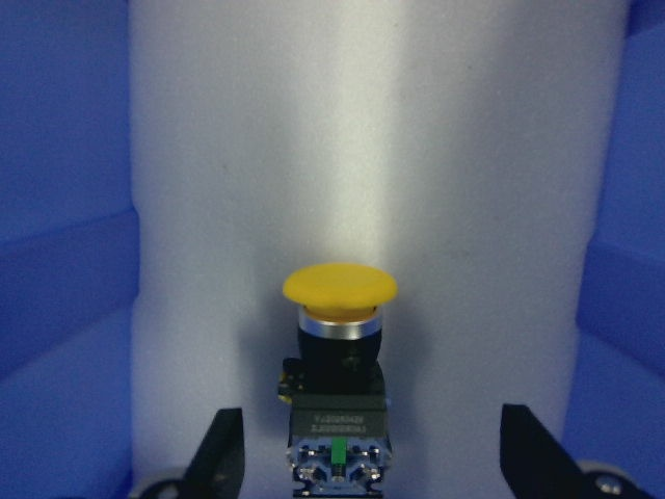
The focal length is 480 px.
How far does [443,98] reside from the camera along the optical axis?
0.19 metres

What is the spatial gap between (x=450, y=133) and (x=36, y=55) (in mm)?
140

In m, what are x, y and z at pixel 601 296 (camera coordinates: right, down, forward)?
(0.102, 0.020, 0.187)

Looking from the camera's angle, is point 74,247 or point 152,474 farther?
point 152,474

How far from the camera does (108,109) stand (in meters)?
0.17

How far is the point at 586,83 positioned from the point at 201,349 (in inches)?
7.43

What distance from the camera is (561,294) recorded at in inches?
7.87

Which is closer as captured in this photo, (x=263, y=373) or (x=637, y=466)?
(x=637, y=466)

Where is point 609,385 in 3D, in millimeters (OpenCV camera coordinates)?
(103, 53, 182)

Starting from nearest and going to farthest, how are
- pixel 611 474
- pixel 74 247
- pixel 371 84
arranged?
pixel 611 474 < pixel 74 247 < pixel 371 84

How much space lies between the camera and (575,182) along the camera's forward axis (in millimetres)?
192

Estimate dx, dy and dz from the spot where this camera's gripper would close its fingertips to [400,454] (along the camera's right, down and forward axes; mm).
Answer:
(17, 32, 53)

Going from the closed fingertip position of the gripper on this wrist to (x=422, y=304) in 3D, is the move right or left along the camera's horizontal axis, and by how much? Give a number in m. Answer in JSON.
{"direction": "right", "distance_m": 0.024}

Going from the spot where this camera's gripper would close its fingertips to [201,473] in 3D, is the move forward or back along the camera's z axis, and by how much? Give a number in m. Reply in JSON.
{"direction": "back", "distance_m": 0.047}

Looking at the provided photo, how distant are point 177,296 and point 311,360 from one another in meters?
0.07

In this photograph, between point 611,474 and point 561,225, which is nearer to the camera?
point 611,474

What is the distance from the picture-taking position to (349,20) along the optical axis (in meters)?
0.18

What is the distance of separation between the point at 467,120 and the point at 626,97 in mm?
59

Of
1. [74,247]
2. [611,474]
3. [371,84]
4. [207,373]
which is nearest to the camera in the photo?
[611,474]

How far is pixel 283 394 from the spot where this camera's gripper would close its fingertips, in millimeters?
34

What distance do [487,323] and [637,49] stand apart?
118mm

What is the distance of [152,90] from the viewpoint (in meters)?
0.18

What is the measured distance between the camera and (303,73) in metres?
0.18

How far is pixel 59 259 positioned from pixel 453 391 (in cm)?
15.9

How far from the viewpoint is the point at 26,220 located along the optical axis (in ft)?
0.43

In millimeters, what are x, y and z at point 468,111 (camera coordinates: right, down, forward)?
(50, -52, 187)

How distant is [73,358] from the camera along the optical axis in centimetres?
15.9
